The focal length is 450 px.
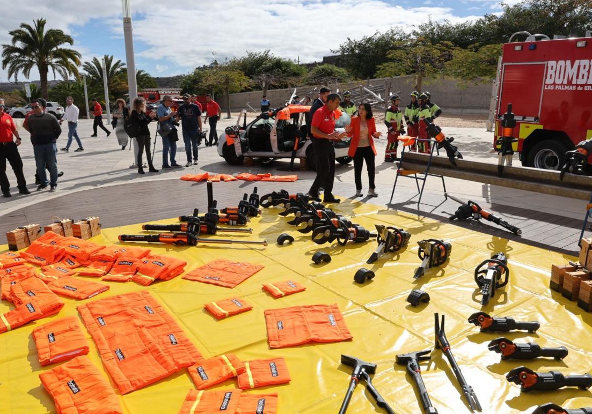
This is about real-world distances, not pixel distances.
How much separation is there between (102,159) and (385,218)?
1079cm

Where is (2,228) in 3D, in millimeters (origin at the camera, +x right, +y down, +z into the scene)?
(-4657, 337, 7202)

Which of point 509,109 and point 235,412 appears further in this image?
point 509,109

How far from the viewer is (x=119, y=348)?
12.1 ft

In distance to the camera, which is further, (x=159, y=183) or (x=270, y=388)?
(x=159, y=183)

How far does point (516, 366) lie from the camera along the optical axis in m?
3.41

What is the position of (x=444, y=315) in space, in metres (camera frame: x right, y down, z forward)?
(1.32, 0.96, 3.96)

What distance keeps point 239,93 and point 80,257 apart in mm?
47727

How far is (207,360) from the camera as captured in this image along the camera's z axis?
11.4ft

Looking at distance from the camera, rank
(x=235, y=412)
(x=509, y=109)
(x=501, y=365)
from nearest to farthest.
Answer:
(x=235, y=412) < (x=501, y=365) < (x=509, y=109)

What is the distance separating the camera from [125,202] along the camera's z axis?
881 cm

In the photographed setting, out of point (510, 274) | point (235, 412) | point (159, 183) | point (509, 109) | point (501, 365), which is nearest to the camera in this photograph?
point (235, 412)

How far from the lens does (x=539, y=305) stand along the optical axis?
14.3 ft

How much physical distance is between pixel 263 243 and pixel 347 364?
301 cm

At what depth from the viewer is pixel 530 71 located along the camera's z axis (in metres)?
10.3

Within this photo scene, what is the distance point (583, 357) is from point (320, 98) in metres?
6.34

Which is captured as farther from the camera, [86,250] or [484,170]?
[484,170]

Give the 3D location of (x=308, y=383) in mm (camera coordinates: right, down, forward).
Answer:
(94, 1280, 3261)

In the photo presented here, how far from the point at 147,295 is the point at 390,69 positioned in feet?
82.8

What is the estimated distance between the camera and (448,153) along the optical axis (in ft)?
24.7

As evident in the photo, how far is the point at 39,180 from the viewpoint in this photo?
10.1m

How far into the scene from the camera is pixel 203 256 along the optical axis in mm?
5848

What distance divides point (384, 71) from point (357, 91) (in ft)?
31.9
